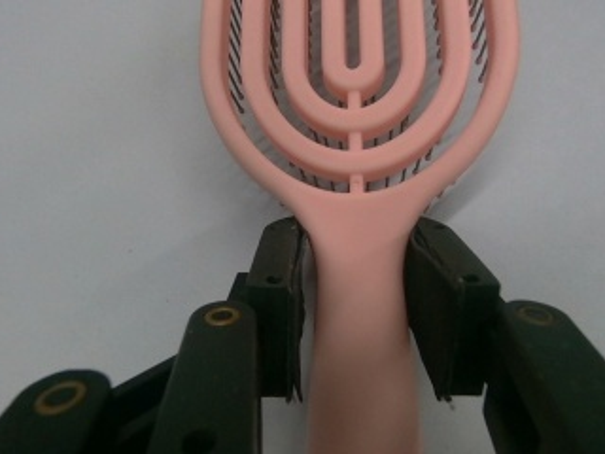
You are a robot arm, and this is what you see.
What's the depth of the surface at <545, 333> in this frame (centimetres)? Leave out the unit.
6.1
What's the depth of the surface at <242, 252> in this frame (centimetres)? Leave out the unit.
11.9
What's the depth of the pink hairbrush at <360, 142> in this frame (centimetres)? Leave out the unit.
8.3
What's the depth of the surface at <560, 44> in this frame (centimetres)? Leave out the unit.
13.0
What's the depth of the surface at <386, 350> in this frame (centimetres)? Leave out the unit.
8.0
